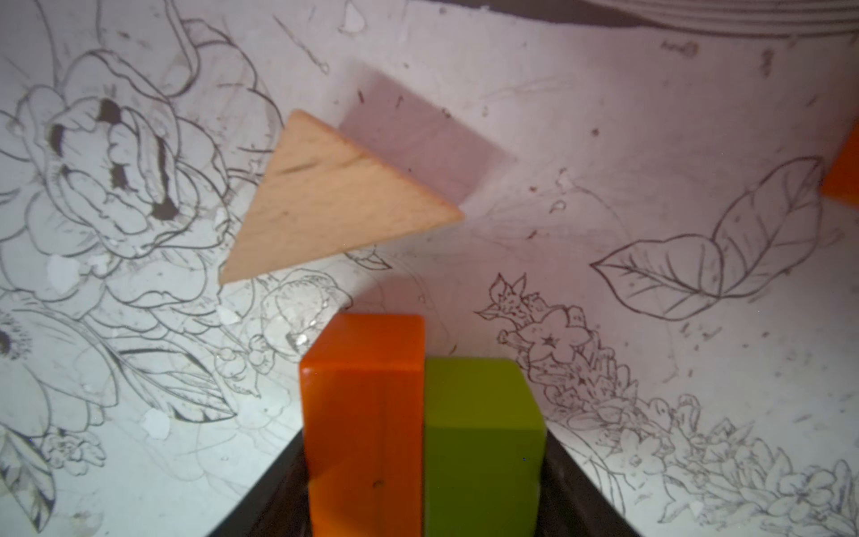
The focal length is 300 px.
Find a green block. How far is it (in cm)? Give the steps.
Pixel: (484, 428)
Endpoints: (424, 447), (544, 447)
Size in pixels = 544 − 424 = 120 px
Real size ≈ 2.9 cm
Depth = focal length × real size ÷ size in pixels = 300 × 2.9 ÷ 120 = 7.2 cm
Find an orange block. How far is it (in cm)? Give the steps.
Pixel: (362, 364)
Endpoints: (304, 425), (423, 425)
Size in pixels = 423 − 304 = 119 px
Real size ≈ 2.8 cm
Depth = focal length × real size ÷ size in pixels = 300 × 2.8 ÷ 119 = 7.1 cm
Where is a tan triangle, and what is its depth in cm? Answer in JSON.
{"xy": [335, 202], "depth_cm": 6.3}
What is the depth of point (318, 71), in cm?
8.4
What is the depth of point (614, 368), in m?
0.100
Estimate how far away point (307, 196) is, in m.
0.063
